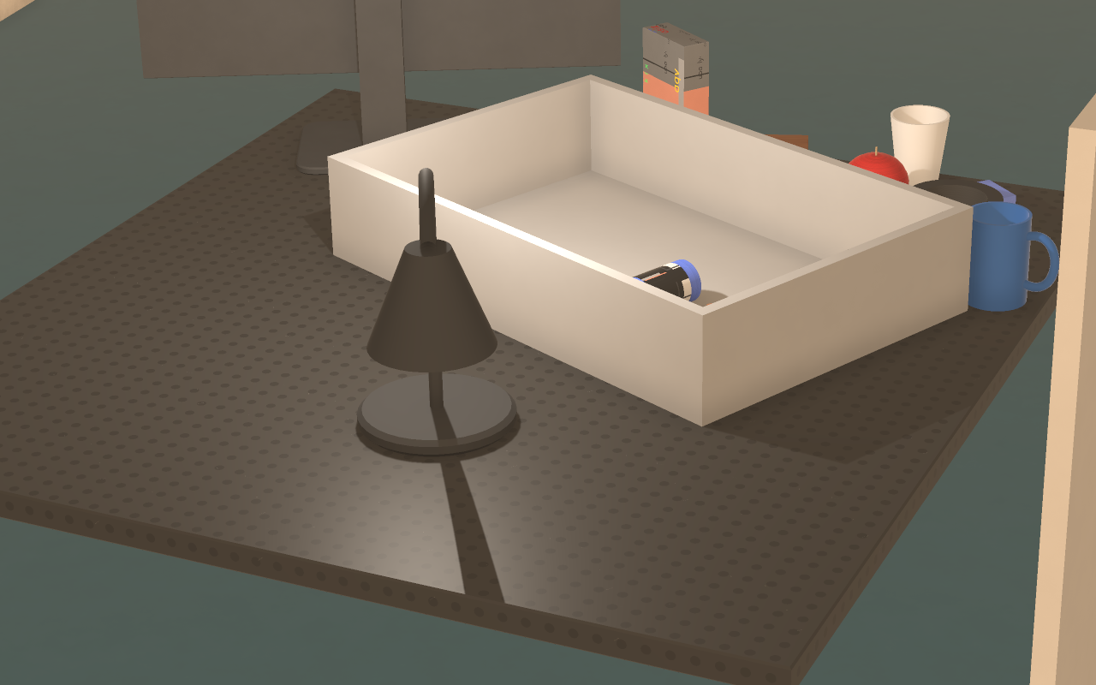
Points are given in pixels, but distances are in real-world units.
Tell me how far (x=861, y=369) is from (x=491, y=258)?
0.406 m

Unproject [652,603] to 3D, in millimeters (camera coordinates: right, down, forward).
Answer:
(91, 225, 2213)

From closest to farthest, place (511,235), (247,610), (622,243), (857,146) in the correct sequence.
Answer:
(511,235), (622,243), (247,610), (857,146)

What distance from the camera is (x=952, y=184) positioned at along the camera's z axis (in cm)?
295.7

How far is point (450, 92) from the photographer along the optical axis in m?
6.194

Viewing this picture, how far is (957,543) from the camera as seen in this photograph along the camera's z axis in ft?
13.633

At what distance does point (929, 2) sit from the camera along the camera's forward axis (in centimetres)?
676.7

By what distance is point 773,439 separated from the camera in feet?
8.162

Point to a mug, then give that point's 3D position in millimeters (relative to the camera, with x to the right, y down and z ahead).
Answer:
[1004,257], at (486, -91, 2724)

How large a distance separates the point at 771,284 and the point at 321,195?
2.498 feet

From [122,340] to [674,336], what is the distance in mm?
617

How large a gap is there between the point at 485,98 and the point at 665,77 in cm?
309.5

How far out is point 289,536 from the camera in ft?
7.652

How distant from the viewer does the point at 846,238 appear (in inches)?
111.88

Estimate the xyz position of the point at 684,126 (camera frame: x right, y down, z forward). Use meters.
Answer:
(0.160, -0.253, 2.991)

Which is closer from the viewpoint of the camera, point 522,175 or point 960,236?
point 960,236

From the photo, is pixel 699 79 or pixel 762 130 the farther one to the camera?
pixel 762 130

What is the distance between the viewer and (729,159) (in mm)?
2949
